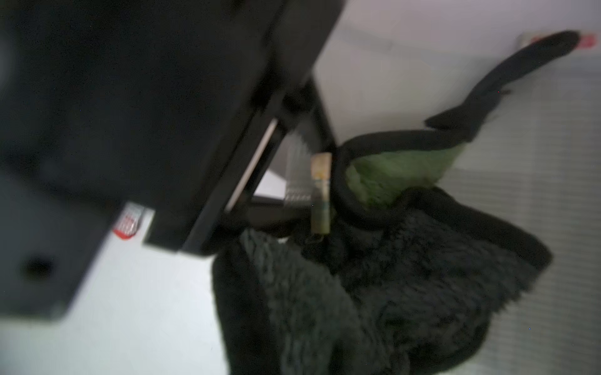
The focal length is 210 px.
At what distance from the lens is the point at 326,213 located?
3.69 inches

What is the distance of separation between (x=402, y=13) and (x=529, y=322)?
0.159 meters

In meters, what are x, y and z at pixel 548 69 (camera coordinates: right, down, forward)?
(0.117, -0.052, 0.099)

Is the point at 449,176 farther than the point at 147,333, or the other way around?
the point at 147,333

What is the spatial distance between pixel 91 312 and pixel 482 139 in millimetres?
281

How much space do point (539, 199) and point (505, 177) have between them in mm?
16

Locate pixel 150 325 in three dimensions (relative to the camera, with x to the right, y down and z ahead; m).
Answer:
(-0.105, 0.091, 0.148)

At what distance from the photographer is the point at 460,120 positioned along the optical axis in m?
0.104

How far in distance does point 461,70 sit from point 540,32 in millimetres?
36

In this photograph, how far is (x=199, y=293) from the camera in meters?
0.140

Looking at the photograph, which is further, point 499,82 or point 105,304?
point 105,304

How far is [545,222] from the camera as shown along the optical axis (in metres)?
0.098

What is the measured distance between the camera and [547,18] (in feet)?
0.330

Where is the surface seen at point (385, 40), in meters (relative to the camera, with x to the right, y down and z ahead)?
(0.048, -0.077, 0.119)

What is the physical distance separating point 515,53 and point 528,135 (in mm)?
37

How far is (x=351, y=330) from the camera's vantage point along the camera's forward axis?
73 mm

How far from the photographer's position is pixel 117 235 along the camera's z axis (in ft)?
0.517

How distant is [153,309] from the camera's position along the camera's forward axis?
14.8 cm

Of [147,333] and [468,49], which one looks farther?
[147,333]

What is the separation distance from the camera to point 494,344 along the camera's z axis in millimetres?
101

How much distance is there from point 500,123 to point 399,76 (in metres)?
0.053
